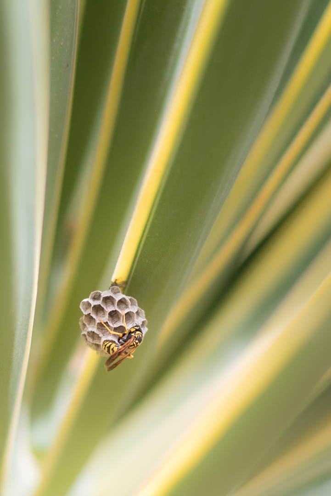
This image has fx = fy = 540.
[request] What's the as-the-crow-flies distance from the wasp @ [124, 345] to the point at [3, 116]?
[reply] About 3.2 in
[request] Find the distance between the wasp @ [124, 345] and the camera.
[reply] About 6.8 in
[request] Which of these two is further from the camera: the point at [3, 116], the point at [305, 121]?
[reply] The point at [305, 121]
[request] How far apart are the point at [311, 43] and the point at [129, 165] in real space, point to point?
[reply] About 2.4 in
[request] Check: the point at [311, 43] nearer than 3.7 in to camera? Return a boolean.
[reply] False
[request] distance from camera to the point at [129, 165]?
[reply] About 6.1 in
